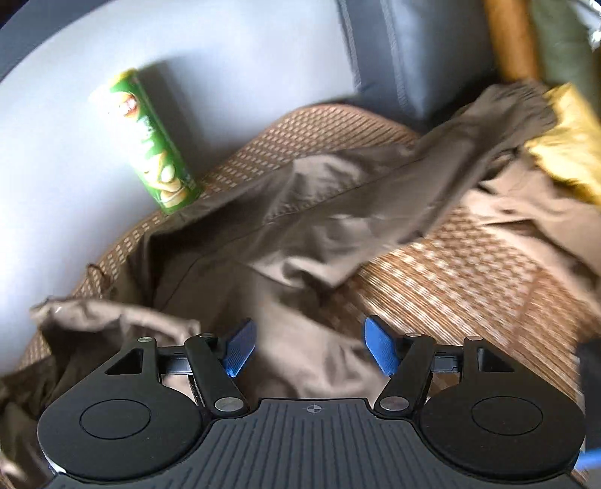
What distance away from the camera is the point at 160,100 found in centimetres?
29.8

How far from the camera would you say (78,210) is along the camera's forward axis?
284mm

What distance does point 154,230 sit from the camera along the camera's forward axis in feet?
0.867

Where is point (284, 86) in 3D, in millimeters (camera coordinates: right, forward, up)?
(-34, 396, 272)

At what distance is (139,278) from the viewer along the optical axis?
25.4 cm

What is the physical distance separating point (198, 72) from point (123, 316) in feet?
1.052

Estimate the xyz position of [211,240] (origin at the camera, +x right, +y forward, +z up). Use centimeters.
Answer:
(-9.9, 28.5, 1.5)

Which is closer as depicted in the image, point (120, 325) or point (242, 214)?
point (120, 325)

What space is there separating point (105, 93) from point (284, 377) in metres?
0.343

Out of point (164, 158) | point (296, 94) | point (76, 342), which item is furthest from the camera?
point (296, 94)

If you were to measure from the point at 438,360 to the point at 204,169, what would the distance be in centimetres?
41.1

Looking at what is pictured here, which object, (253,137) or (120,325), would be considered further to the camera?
(253,137)

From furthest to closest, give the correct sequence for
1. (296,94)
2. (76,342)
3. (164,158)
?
(296,94) → (164,158) → (76,342)

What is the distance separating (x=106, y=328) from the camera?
20.6cm

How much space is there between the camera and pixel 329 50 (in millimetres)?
394

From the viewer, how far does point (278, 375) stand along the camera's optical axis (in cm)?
20.5

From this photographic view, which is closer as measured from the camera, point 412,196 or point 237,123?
point 412,196

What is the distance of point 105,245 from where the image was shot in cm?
33.8

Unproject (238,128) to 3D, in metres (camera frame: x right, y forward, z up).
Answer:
(-0.104, 0.395, 0.194)

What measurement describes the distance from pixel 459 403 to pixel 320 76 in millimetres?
503

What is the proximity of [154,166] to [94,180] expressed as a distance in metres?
0.102

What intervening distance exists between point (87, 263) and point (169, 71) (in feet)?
0.973

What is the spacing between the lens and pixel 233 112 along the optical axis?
0.373 m
